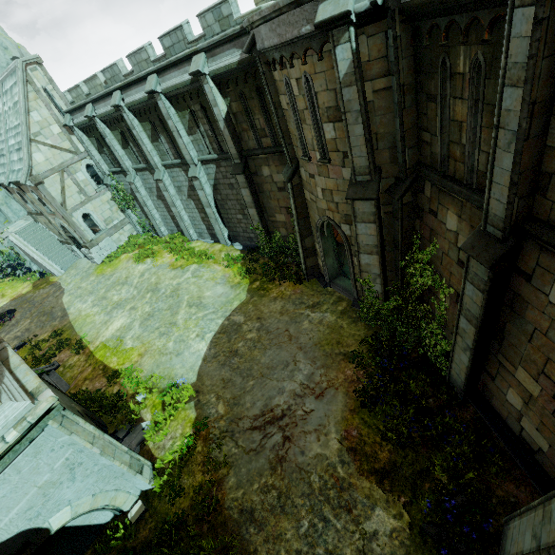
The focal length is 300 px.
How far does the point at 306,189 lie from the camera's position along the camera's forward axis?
40.5 ft

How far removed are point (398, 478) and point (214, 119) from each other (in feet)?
52.9

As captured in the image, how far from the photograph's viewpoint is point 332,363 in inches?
447

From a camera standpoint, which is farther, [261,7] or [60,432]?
[261,7]

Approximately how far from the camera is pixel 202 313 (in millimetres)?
15628

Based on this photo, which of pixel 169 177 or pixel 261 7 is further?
pixel 169 177

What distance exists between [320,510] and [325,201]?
31.5 feet

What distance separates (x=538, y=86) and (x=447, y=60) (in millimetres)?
2466

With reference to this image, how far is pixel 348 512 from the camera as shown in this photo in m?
7.89

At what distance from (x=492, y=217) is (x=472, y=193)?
95 cm

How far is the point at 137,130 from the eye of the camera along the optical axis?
18.2m

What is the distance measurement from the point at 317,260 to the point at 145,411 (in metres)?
9.94

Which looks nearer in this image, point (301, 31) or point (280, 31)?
point (301, 31)

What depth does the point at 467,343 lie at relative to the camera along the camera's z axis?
786 centimetres

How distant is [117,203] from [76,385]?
1652 centimetres

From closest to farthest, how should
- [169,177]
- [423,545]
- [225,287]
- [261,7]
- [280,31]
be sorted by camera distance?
1. [423,545]
2. [280,31]
3. [261,7]
4. [225,287]
5. [169,177]

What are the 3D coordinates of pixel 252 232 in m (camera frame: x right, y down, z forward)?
(-1.54, -2.78, 18.71)

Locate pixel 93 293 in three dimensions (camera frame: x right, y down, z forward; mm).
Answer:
(-13183, 1125, 21813)

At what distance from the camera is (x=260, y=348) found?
42.7 ft

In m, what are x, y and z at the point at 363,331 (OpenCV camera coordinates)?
(3.41, 2.13, 12.04)

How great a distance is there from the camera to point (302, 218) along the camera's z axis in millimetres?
13399

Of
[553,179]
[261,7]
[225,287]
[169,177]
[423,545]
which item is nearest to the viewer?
[553,179]

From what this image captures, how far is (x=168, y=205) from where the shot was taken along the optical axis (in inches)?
879
